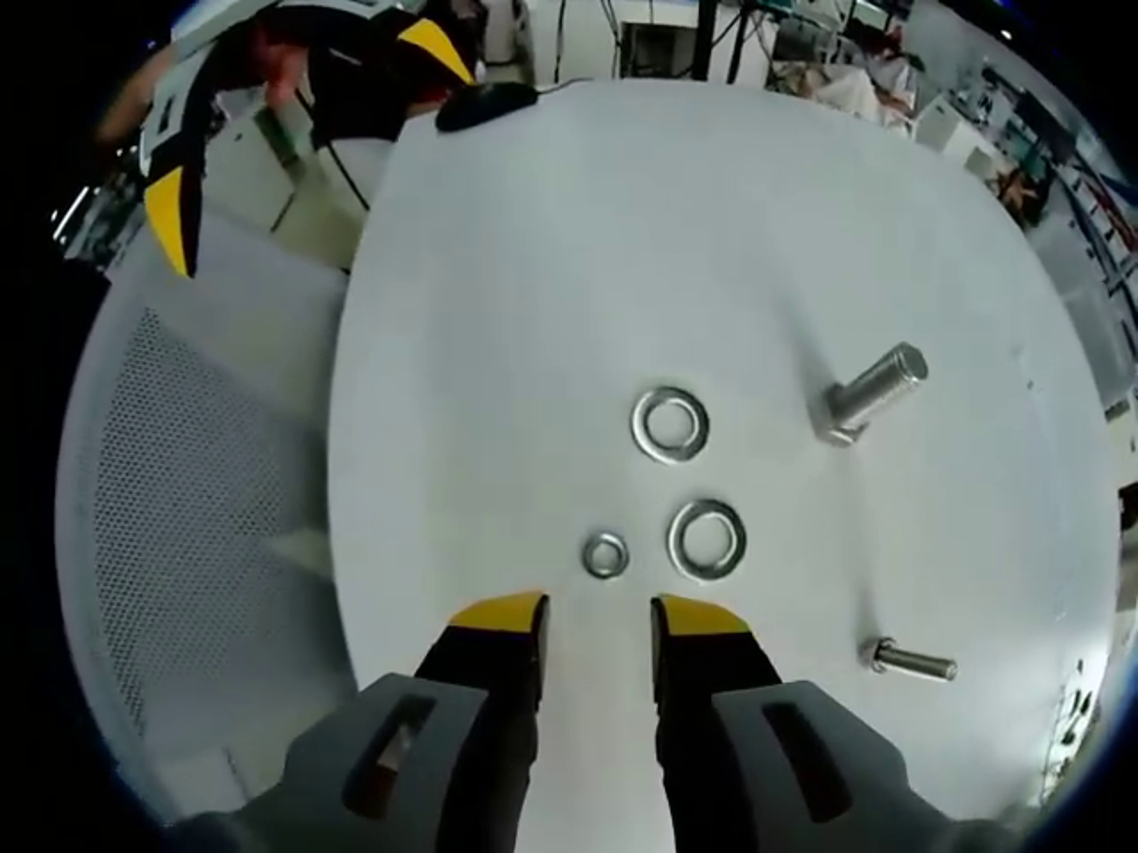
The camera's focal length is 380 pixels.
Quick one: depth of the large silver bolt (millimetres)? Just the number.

123

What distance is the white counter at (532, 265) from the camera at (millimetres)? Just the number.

198

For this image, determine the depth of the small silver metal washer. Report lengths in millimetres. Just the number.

149

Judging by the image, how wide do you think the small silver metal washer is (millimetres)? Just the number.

19

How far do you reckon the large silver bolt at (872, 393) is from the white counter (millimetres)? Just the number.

185

